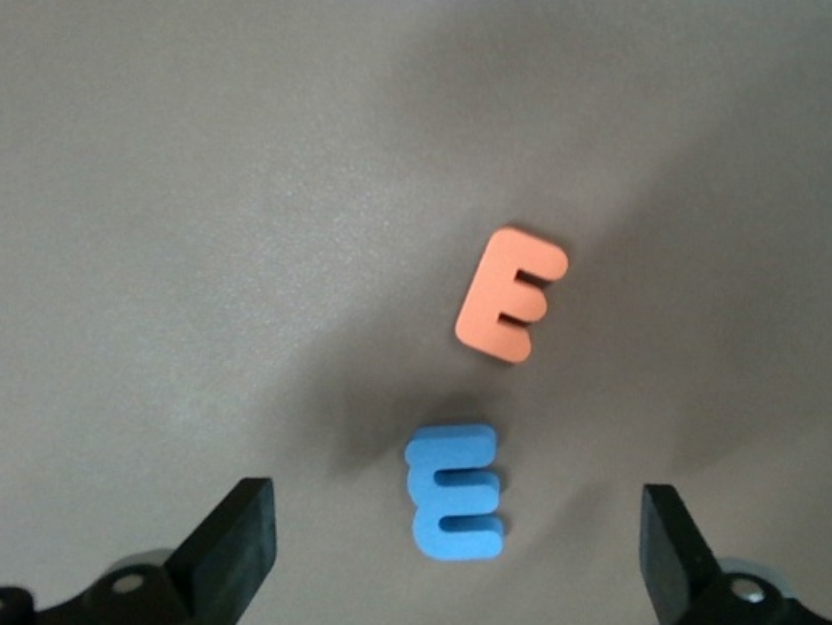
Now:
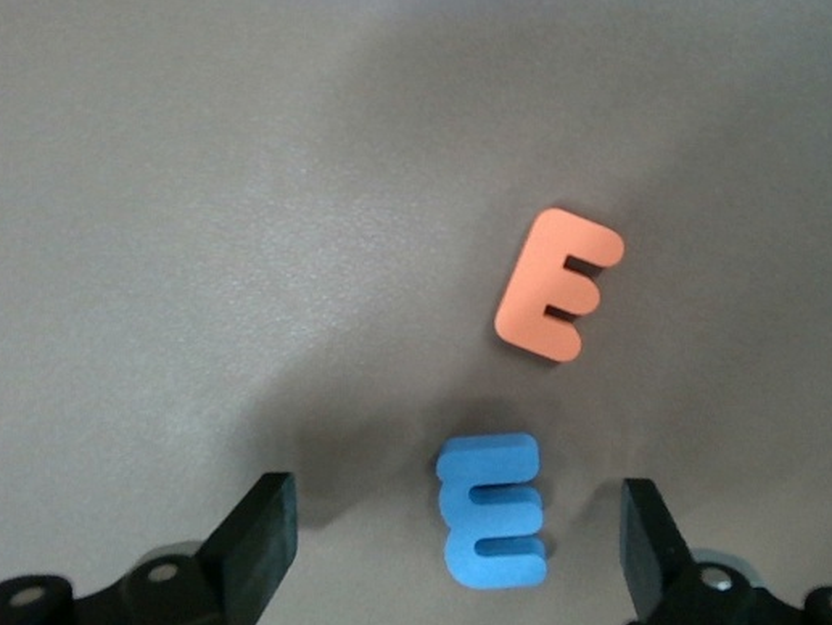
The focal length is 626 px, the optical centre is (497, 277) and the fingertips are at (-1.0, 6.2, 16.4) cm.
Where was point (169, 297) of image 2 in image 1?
[173, 301]
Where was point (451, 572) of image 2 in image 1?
[418, 545]
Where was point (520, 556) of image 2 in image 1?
[480, 532]
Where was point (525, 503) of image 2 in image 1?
[484, 486]
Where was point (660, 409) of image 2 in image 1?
[607, 404]
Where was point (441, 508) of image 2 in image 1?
[409, 489]
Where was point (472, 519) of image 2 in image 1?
[436, 499]
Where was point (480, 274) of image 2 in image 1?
[444, 284]
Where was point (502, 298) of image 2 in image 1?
[462, 307]
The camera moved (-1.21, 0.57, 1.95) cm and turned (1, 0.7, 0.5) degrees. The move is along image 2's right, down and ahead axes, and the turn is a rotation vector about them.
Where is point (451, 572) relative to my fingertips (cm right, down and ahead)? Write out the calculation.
Same point in image 1: (418, 545)
Lens distortion: small
With the camera's turn undone = (418, 545) rotated by (-1, -0.7, -0.5) degrees = (412, 559)
Shift in x = 412 - 451 = -39 px
Pixels from centre = 412 - 497 = -85 px
Depth = (focal length · move right - pixels from centre · move ahead) / shift = (626 · (-1.21) - (-85) · 1.95) / (-39) = (-757.46 - (-165.75)) / (-39) = -591.71 / (-39) = 15.2 cm
Right of the camera = (x - centre x) · depth / focal length = (451 - 497) · 15.2 / 626 = -1.1 cm
Down from the camera = (y - centre y) · depth / focal length = (572 - 277) · 15.2 / 626 = 7.2 cm
From the fingertips = (right, down, depth) - fingertips = (-1.1, 7.2, 15.2) - (-1.0, 6.2, 16.4) = (-0.1, 1.0, -1.2) cm
Between the fingers? yes
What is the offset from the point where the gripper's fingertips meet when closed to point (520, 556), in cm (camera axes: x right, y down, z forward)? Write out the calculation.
Same point in image 1: (480, 532)
Lens distortion: small
With the camera's turn undone = (480, 532) rotated by (-1, -0.7, -0.5) degrees = (474, 545)
Shift in x = 474 - 520 = -46 px
Pixels from centre = 474 - 497 = -23 px
Depth = (focal length · move right - pixels from centre · move ahead) / shift = (626 · (-1.21) - (-23) · 1.95) / (-46) = (-757.46 - (-44.85)) / (-46) = -712.61 / (-46) = 15.5 cm
Right of the camera = (x - centre x) · depth / focal length = (520 - 497) · 15.5 / 626 = 0.6 cm
Down from the camera = (y - centre y) · depth / focal length = (556 - 277) · 15.5 / 626 = 6.9 cm
From the fingertips = (right, down, depth) - fingertips = (0.6, 6.9, 15.5) - (-1.0, 6.2, 16.4) = (1.6, 0.7, -0.9) cm
Between the fingers? yes
